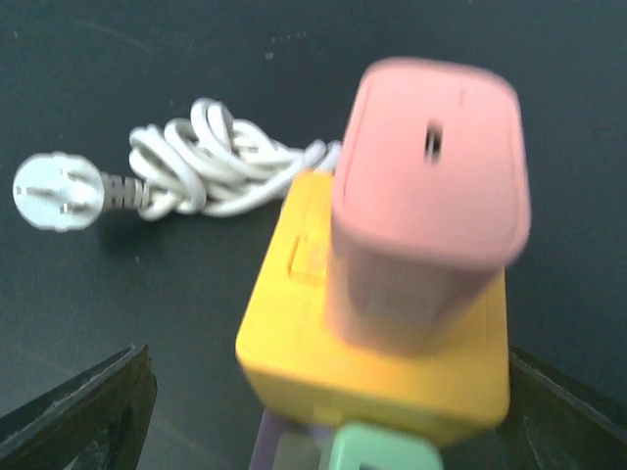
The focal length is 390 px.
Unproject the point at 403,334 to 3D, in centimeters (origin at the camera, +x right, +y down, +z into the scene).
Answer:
(1.7, 1.8, 7.1)

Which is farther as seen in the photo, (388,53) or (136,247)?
(388,53)

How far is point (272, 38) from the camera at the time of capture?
30.4 centimetres

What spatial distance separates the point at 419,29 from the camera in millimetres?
319

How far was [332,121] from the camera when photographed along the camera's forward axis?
254mm

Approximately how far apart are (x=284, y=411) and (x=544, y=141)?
0.244 metres

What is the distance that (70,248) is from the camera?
0.196 metres

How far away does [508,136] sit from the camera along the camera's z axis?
6.0cm

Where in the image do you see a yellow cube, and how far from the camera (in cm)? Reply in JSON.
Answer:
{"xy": [362, 362], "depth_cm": 7.9}

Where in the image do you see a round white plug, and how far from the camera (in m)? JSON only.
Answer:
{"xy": [54, 191], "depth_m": 0.162}

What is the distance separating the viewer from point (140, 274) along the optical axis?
189mm

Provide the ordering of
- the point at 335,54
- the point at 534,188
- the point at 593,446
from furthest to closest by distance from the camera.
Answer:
1. the point at 335,54
2. the point at 534,188
3. the point at 593,446

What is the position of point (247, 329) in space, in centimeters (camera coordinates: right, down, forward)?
(-1.3, 2.0, 8.3)

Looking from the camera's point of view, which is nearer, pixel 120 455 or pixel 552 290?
pixel 120 455

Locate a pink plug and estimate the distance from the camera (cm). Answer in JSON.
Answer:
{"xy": [431, 186], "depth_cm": 5.5}

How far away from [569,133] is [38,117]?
0.353 m

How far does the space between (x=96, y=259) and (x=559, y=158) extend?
0.281 meters

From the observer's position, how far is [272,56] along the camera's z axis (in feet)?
0.954

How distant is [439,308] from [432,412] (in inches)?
1.06

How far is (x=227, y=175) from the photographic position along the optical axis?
0.590 ft
